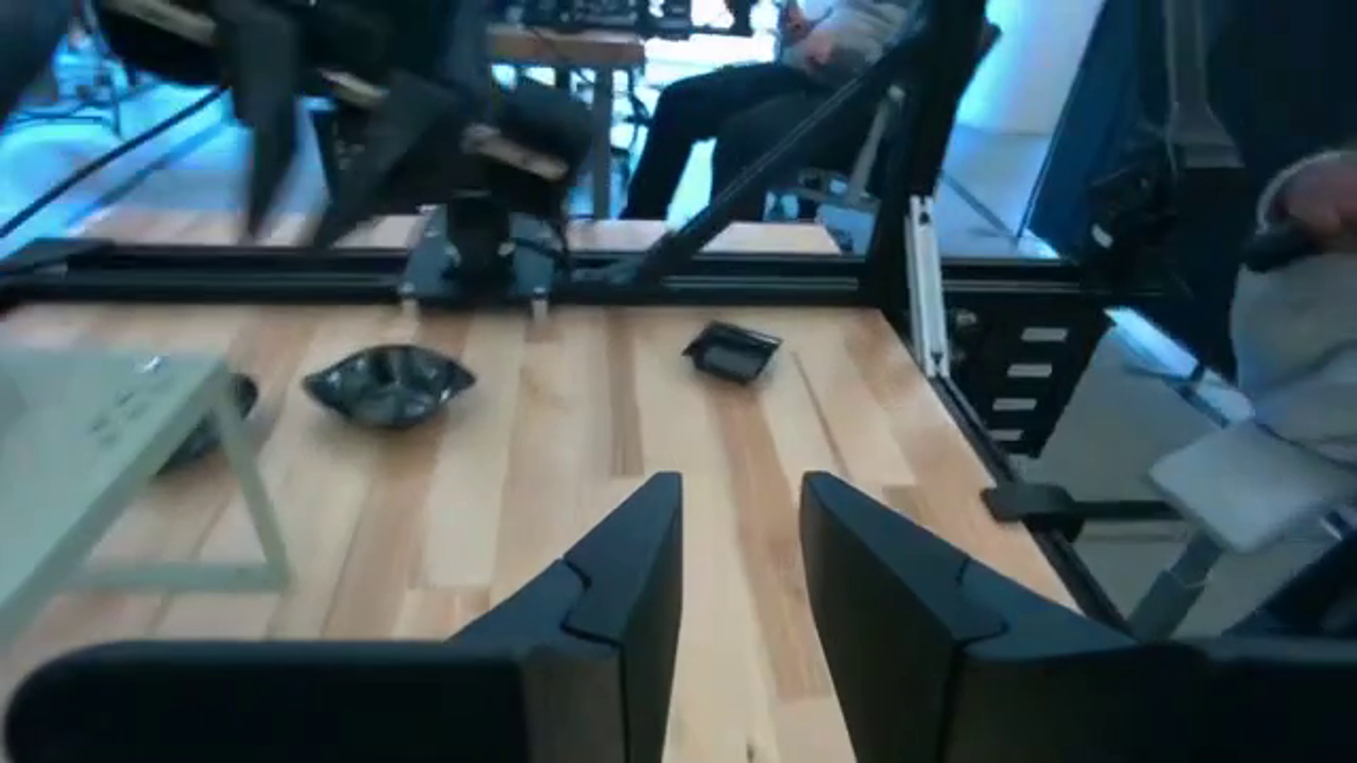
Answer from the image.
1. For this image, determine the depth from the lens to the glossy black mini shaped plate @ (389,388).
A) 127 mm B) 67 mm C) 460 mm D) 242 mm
C)
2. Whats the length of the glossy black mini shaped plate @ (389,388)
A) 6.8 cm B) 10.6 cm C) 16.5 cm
B)
